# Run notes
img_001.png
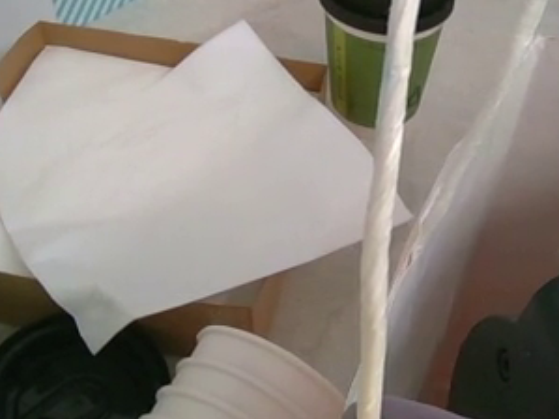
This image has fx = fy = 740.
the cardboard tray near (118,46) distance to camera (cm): 53.1
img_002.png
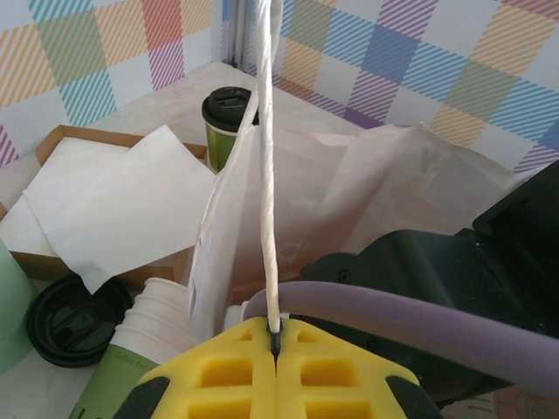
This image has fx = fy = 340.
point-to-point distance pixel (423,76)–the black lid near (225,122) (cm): 42.5
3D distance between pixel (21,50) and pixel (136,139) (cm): 17.1
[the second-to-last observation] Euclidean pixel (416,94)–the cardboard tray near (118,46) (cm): 21.1
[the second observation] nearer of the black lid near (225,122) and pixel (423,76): black lid near (225,122)
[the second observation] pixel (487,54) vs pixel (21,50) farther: pixel (487,54)
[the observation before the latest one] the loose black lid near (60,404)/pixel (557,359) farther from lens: loose black lid near (60,404)
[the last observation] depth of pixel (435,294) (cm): 9.8
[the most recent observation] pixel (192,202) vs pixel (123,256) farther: pixel (192,202)
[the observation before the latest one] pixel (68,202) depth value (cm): 44.2
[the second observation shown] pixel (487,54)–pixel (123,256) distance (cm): 64.1
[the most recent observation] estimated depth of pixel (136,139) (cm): 48.3
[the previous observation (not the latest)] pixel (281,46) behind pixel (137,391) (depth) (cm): 22.5
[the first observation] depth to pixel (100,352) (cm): 39.3
